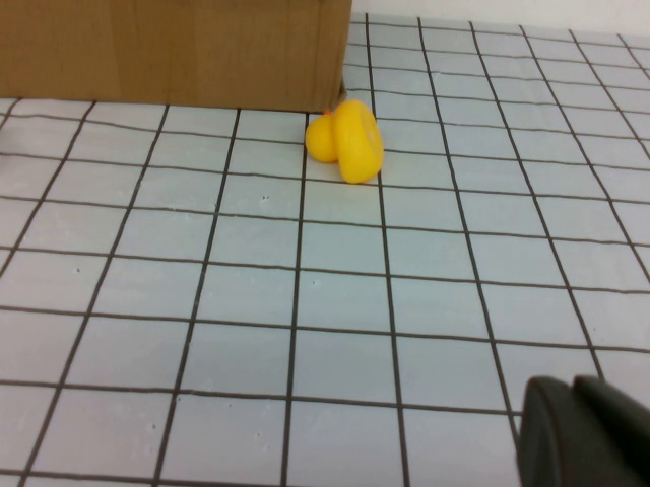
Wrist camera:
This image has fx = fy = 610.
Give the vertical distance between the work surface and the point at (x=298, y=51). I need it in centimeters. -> 4.7cm
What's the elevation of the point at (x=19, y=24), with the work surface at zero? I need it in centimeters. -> 5.5cm
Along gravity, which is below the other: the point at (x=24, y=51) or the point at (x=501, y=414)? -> the point at (x=501, y=414)
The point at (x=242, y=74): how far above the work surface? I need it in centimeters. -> 2.8cm
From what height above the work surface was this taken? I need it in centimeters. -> 23.0cm
